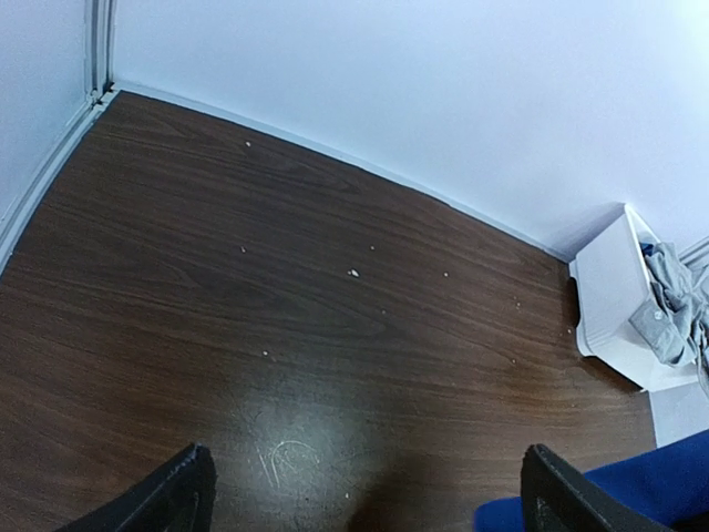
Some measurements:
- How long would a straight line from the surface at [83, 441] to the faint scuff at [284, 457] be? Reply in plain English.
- 17.4 cm or so.
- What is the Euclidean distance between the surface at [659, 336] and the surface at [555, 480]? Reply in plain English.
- My estimate is 49.4 cm.
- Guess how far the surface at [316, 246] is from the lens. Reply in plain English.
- 41.5 cm.
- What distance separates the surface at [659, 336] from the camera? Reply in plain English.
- Around 40.2 cm.
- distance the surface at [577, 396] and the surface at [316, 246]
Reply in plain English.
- About 47.0 cm.
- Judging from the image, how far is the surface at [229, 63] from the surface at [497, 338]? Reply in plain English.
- 51.0 cm or so.
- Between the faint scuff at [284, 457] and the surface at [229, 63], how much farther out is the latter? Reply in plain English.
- 10.8 cm farther.
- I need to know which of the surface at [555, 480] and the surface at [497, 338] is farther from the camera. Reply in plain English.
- Probably the surface at [497, 338].
